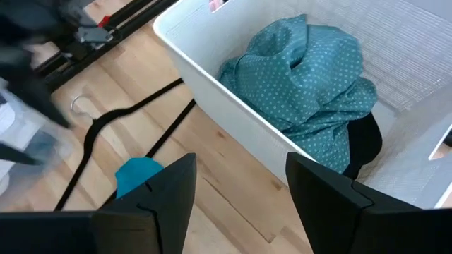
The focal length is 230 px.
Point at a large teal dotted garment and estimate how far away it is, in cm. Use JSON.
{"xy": [304, 77], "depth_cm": 27.2}
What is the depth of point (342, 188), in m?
0.070
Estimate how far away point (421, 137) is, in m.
0.309
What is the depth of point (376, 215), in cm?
5.5
